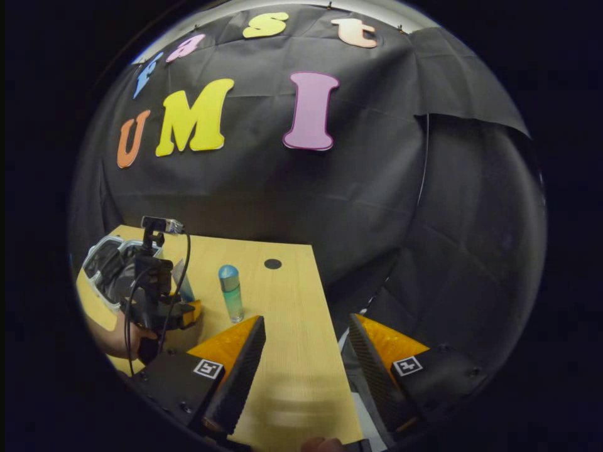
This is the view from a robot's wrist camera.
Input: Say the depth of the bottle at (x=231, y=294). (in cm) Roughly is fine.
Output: 37 centimeters
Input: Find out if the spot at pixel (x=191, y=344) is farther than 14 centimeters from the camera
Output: yep
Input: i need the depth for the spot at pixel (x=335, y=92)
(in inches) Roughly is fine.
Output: 24 inches
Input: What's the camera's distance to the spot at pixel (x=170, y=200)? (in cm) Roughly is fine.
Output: 72 centimeters
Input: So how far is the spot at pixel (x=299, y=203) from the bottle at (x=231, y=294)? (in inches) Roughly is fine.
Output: 19 inches
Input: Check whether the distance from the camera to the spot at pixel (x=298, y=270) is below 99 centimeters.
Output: yep
